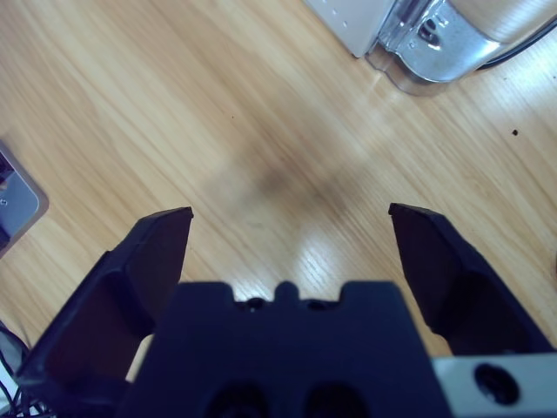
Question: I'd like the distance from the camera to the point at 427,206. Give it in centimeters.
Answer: Around 21.7 centimeters.

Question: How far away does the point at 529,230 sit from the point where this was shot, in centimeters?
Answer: I'd estimate 21.8 centimeters.

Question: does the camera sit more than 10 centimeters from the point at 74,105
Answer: yes

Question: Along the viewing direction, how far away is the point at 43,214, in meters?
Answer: 0.211 meters.

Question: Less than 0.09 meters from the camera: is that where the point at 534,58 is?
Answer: no

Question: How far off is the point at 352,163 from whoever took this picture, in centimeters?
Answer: I'd say 21.4 centimeters.

